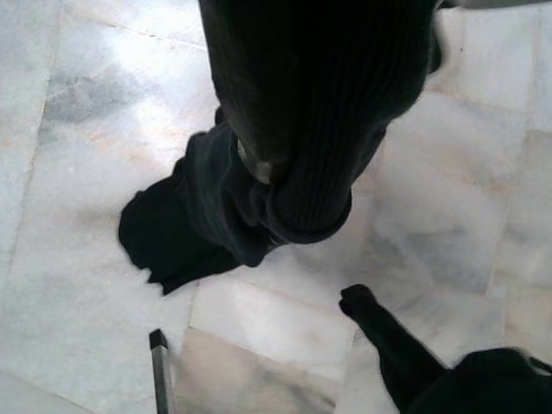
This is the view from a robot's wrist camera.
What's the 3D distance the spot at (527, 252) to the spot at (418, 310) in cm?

About 22.7 cm apart.

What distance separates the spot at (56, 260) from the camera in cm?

Roughly 55.9 cm.

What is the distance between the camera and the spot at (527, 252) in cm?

62.1 cm from the camera.

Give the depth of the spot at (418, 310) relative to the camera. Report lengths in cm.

The spot at (418, 310) sits about 60.8 cm away.

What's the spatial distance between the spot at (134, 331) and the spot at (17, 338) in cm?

Looks like 18.5 cm.

